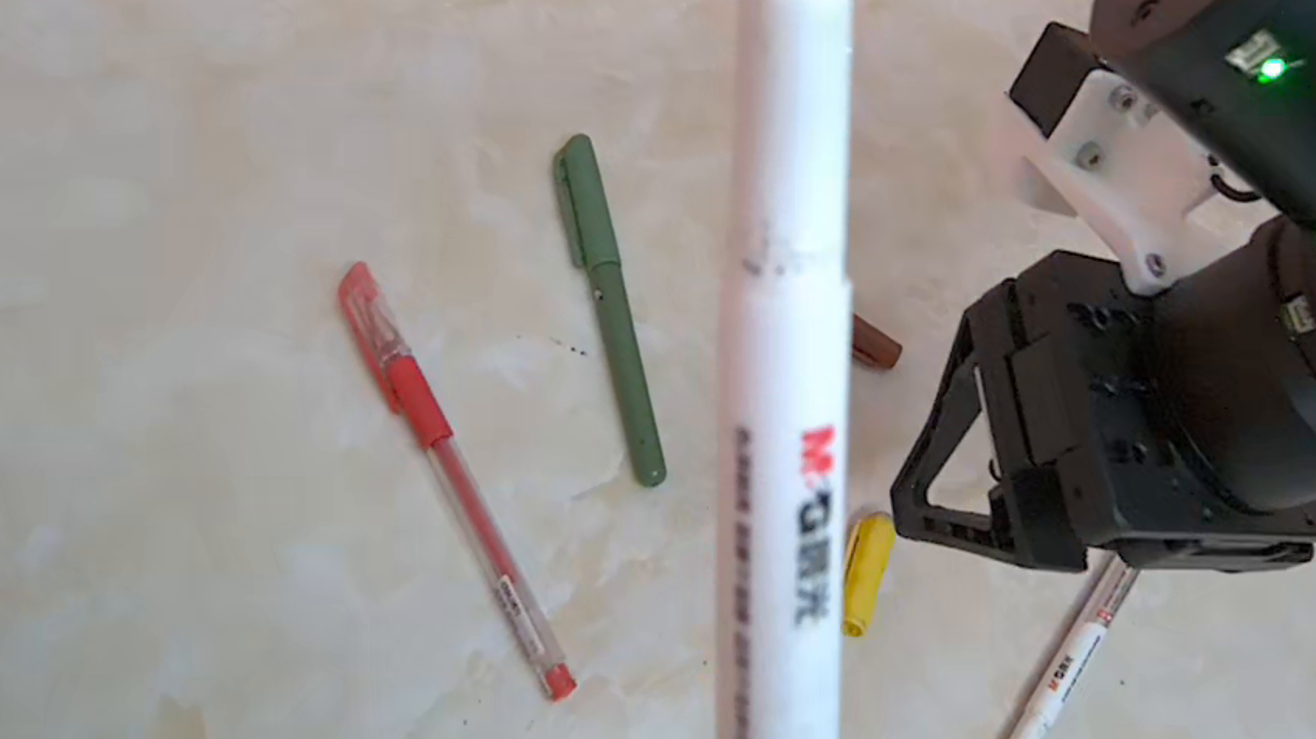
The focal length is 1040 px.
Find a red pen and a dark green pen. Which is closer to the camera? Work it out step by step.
Red pen: pixel (382, 346), depth ≈ 34.6 cm
Dark green pen: pixel (578, 183), depth ≈ 40.5 cm
Depths: 34.6 < 40.5
Closer: red pen
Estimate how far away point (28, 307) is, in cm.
31.7
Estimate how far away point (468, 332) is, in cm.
36.6
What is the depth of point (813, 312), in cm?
7.6
